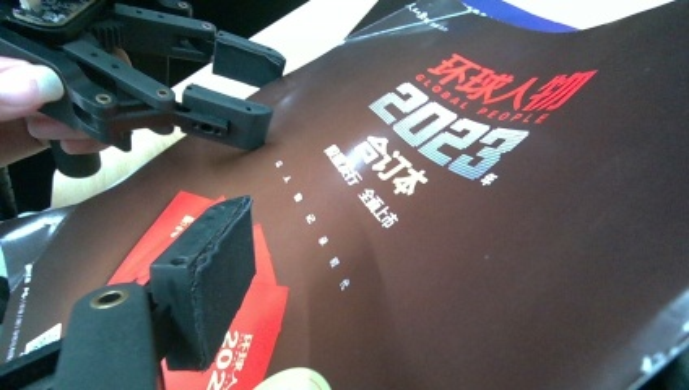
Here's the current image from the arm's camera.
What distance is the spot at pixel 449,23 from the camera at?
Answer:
0.188 m
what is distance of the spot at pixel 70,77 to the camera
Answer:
0.138 m
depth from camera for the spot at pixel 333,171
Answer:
0.149 m
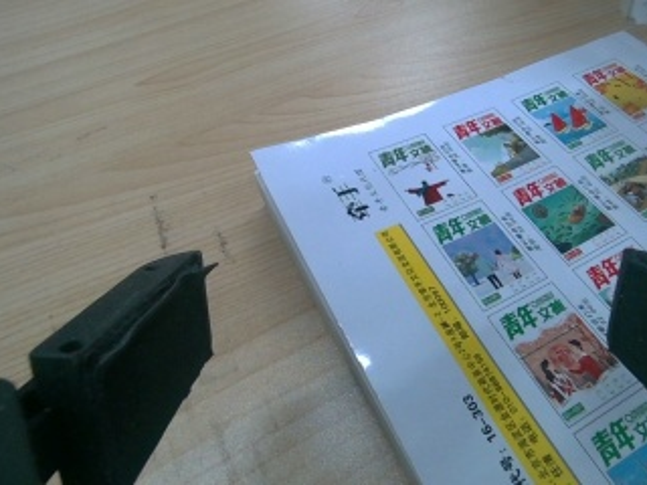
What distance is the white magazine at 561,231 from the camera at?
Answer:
0.138 m
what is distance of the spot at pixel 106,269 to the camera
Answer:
0.172 m
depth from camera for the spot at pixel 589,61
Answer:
0.182 m
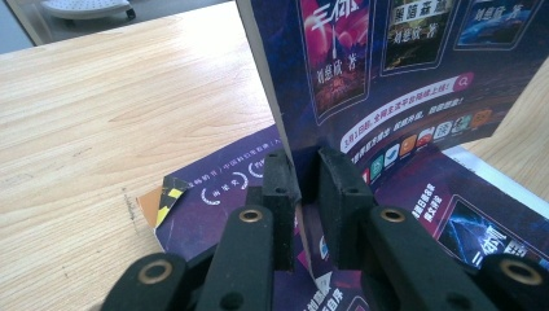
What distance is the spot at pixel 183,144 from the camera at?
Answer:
0.232 m
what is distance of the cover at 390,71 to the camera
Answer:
0.110 m
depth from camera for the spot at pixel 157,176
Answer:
0.210 m
